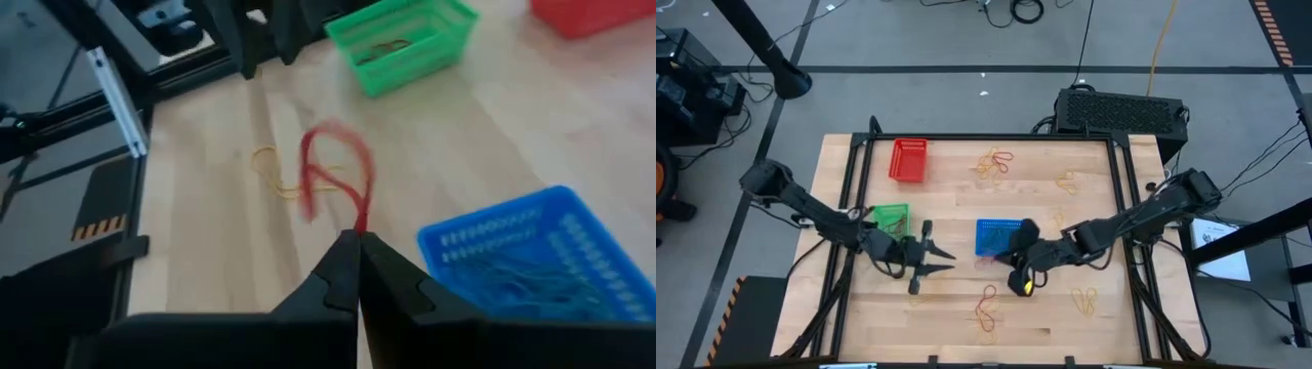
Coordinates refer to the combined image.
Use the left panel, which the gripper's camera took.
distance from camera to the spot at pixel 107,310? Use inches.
That's 13.3 in.

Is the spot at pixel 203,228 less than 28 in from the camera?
Yep

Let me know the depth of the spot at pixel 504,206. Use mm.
Around 236 mm.

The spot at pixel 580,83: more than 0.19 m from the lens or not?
Yep

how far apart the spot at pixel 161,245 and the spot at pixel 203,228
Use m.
approx 0.051 m

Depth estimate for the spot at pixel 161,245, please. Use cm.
I'd estimate 36.6 cm.

